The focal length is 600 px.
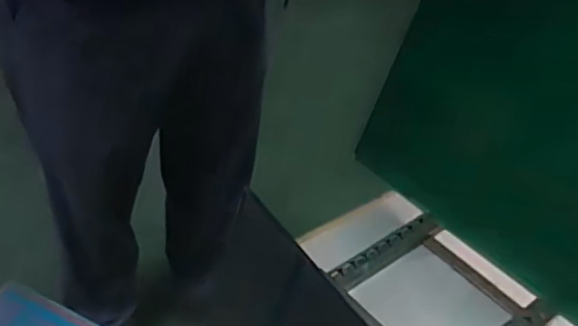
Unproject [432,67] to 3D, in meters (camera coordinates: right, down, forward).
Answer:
(0.170, -0.112, 0.769)

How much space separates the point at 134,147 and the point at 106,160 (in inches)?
1.83

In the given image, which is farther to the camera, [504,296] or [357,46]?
[357,46]

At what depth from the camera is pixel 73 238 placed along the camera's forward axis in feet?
2.817

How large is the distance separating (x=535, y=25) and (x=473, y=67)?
77 mm

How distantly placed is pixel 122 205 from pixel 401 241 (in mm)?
424

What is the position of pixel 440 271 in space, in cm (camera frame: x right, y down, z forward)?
(18.1, 13.4, 74.0)

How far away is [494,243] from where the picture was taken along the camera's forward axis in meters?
0.739

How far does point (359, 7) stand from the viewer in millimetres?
1812

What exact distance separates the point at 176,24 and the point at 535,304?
0.523 m

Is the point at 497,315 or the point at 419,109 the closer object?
the point at 497,315

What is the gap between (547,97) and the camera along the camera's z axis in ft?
2.277

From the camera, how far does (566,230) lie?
0.681 m

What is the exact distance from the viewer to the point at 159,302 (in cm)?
113.0

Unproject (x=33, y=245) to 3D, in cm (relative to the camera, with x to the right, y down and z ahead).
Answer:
(-65.8, 21.2, 147.4)

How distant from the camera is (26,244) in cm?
146.5

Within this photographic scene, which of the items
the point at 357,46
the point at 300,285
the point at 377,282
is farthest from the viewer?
the point at 357,46

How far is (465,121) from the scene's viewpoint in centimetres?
75.4

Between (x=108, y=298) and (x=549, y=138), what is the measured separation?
79.5 centimetres

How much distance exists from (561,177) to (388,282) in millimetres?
218

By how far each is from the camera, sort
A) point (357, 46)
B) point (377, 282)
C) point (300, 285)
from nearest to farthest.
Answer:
point (300, 285)
point (377, 282)
point (357, 46)

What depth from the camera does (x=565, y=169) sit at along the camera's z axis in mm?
680

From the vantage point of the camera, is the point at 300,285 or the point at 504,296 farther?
the point at 504,296
